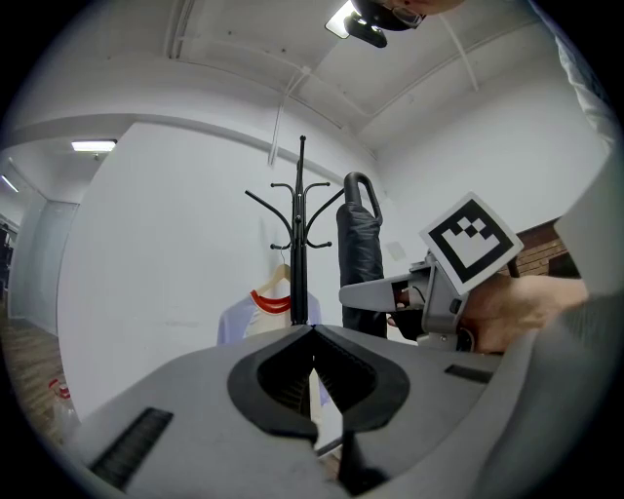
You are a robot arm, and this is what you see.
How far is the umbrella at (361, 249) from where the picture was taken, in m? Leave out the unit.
0.196
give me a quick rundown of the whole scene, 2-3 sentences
Fisheye view past a grey gripper with black jaw tips in a white-walled room, with a black coat rack and a light-coloured garment on a wooden hanger ahead. On the right, a second gripper with a black-and-white square marker is held by a hand, next to a folded black umbrella-like item with a looped handle. Part of a person's head shows at the top, and a hallway with a ceiling light is on the left.
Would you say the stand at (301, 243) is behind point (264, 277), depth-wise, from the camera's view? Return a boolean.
false
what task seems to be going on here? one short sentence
Someone seems to be using hand-held grippers to hang a folded black umbrella-like item on the coat rack.
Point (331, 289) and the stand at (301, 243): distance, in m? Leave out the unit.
0.543
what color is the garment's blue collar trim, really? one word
Red
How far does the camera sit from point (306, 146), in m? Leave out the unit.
1.138
